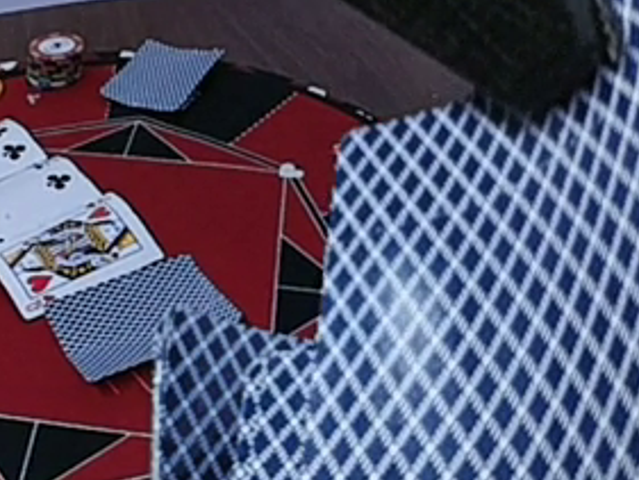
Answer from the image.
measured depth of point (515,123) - 8.3 cm.
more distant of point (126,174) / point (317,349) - Point (126,174).
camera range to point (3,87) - 52.5 cm.
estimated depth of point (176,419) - 9.4 cm.
